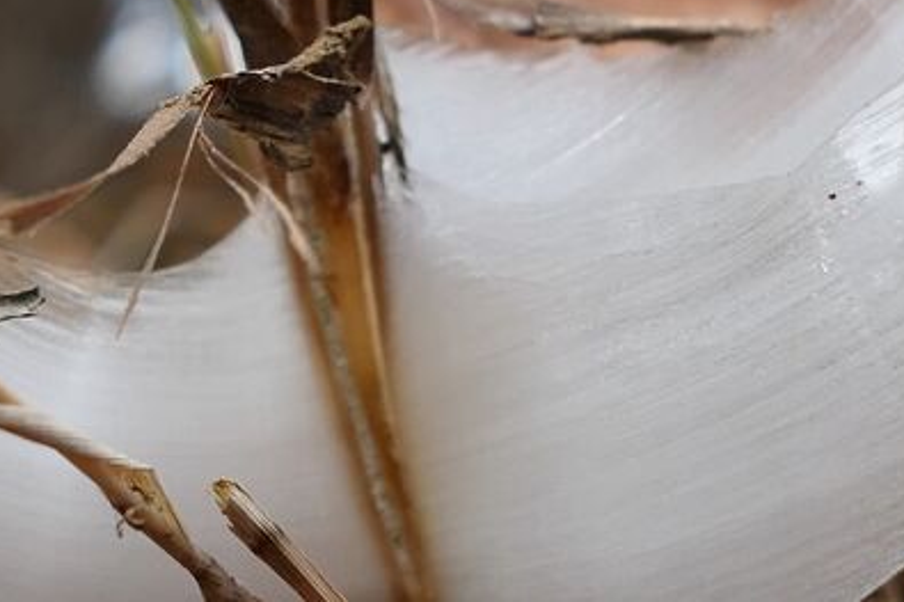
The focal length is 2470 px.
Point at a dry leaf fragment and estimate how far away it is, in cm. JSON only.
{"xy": [239, 106], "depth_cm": 13.9}
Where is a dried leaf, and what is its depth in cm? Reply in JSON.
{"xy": [550, 12], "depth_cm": 16.4}
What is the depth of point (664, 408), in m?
0.14
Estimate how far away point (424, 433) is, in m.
0.15
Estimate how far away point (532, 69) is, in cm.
16.1
